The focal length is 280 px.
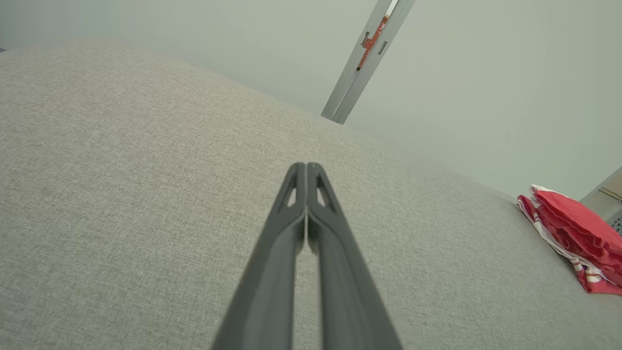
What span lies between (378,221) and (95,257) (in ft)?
0.878

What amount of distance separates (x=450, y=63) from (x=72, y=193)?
0.842 m

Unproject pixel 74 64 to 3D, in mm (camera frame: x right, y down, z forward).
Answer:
(-306, -142, 318)

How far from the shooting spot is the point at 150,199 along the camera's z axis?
0.731 feet

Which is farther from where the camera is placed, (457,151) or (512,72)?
(457,151)

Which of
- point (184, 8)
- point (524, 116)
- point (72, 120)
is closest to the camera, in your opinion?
point (72, 120)

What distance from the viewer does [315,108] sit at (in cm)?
82.2

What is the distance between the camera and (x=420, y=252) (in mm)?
315

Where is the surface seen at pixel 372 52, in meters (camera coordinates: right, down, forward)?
(0.165, -0.331, 0.722)

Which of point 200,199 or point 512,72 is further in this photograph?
point 512,72

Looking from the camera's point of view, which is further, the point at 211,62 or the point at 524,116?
the point at 524,116

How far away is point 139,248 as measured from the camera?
19.4 cm

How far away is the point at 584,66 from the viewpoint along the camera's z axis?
28.81 inches

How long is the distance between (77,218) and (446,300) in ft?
1.089

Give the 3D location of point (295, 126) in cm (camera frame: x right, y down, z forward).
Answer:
(-2.3, -7.6, 41.8)

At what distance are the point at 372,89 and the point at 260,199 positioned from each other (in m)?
0.623

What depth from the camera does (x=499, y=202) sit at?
545 millimetres

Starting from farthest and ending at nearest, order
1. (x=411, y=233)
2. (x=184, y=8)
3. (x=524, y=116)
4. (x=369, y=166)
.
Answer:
(x=524, y=116) → (x=184, y=8) → (x=369, y=166) → (x=411, y=233)

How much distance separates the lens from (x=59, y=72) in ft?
0.965

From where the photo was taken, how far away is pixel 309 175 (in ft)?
0.316

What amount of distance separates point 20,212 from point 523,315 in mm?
479

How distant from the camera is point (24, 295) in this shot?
14.9 centimetres

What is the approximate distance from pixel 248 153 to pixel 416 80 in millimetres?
633
